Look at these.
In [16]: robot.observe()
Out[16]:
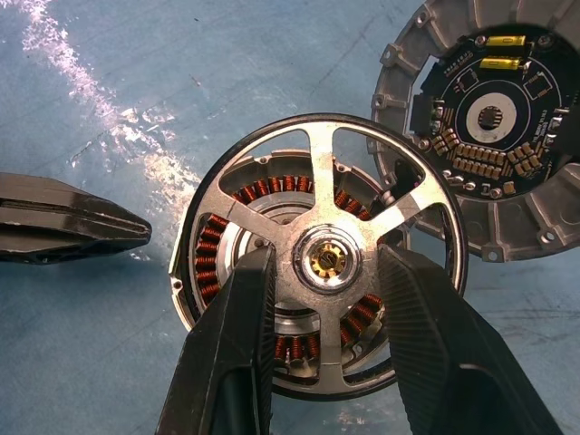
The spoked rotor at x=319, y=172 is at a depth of 10.2 centimeters.
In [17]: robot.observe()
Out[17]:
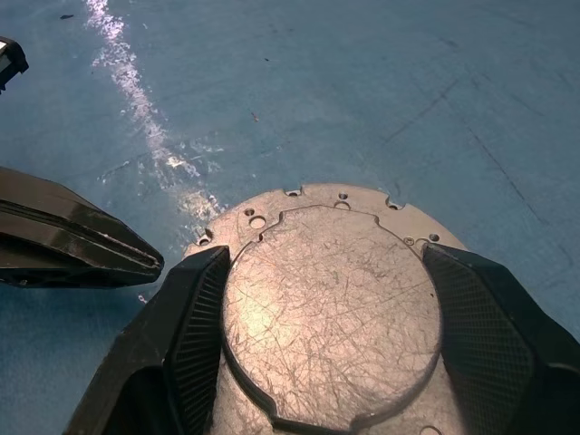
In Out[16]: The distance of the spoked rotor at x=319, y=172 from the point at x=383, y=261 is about 3.1 centimeters.
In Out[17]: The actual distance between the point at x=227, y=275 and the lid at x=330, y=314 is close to 3.1 centimeters.
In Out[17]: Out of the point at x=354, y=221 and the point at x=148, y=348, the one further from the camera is the point at x=354, y=221.
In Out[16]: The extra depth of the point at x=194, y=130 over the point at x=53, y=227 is 7.2 centimeters.
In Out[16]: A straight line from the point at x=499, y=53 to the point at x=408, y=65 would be 3.1 centimeters long.
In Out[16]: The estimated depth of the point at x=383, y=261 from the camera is 9.0 centimeters.
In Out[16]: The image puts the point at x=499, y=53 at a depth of 11.8 centimeters.
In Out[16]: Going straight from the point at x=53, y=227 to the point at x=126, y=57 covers 14.3 centimeters.
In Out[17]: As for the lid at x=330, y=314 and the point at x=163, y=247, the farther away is the point at x=163, y=247.
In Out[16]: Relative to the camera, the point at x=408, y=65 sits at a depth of 13.7 centimeters.
